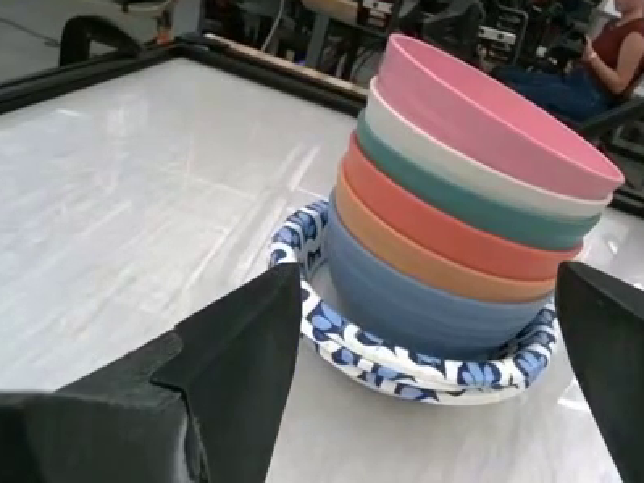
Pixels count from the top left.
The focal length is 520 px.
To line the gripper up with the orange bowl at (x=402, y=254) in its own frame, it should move 1 mm right and 65 mm down.
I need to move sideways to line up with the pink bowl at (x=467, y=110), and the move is 28 mm right.
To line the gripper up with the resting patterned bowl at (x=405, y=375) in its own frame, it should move 2 mm right and 116 mm down.
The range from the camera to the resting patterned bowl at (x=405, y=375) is 259 mm.
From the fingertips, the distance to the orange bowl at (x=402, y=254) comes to 162 mm.
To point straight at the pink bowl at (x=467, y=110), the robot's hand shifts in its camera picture up.
